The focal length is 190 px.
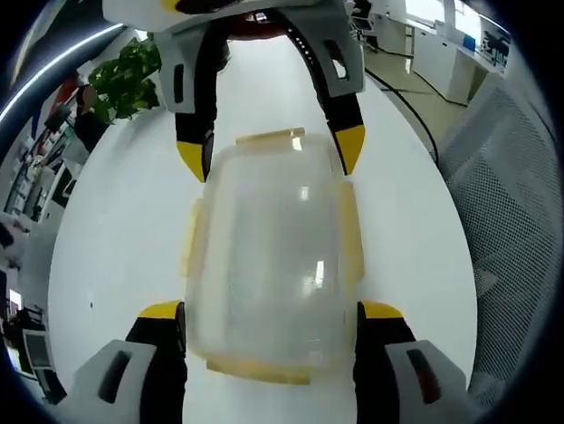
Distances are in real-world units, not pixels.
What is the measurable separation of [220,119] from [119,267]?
0.324 m

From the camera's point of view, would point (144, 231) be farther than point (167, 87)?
Yes

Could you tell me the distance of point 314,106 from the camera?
0.278 meters

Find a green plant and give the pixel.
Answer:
[121,76]

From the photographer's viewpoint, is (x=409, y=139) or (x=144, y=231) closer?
(x=409, y=139)

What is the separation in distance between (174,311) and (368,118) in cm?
31.5

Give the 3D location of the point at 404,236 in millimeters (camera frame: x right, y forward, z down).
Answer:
(122, 162, 23)

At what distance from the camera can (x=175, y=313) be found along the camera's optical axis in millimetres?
80

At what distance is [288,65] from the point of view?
0.389 meters

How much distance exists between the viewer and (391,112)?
0.241 metres

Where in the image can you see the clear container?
(266, 257)

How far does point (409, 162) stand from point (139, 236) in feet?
1.306

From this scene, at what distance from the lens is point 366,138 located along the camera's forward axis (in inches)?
8.90

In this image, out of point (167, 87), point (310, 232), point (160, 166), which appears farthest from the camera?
point (160, 166)

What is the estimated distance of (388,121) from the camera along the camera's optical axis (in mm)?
233

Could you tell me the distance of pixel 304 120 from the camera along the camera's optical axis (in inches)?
10.40

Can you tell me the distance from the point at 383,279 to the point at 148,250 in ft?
0.967

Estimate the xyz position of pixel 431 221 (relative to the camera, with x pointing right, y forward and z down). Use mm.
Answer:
(160, 160, 10)

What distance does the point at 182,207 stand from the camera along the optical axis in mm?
241
